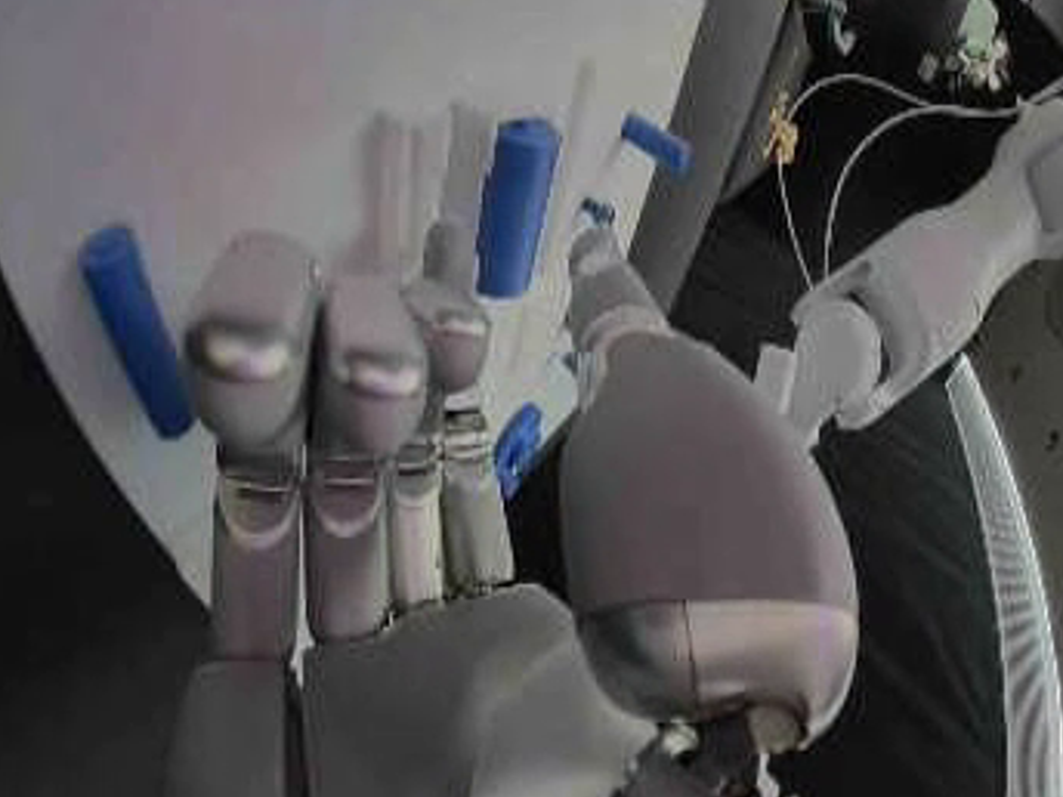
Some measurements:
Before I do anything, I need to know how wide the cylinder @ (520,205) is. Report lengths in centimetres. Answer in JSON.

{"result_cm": 2.4}

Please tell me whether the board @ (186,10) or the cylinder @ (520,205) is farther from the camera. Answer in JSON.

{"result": "cylinder"}

